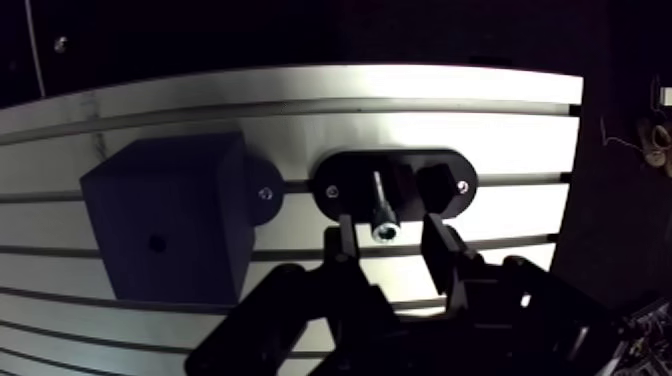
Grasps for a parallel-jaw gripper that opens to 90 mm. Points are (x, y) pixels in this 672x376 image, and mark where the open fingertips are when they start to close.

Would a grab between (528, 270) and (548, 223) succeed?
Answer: Yes

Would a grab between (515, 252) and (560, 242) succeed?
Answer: No

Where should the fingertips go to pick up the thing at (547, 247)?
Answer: [[532, 264], [543, 231]]

